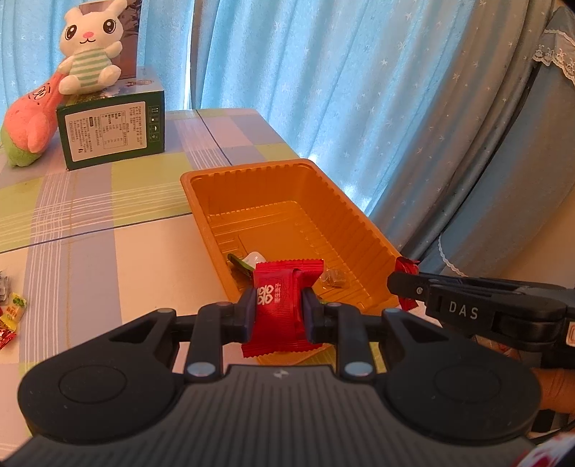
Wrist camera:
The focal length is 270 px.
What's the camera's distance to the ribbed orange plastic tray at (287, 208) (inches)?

Its depth is about 16.9 in.

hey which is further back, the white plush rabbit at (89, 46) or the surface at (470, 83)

The surface at (470, 83), I'd say.

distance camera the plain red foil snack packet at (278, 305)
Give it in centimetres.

It's 13.7 cm away.

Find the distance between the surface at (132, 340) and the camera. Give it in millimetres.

75 mm.

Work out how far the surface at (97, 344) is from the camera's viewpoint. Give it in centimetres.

Looks like 5.9 cm.

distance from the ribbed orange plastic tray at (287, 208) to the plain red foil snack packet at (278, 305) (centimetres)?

About 30.2 cm, straight-line.

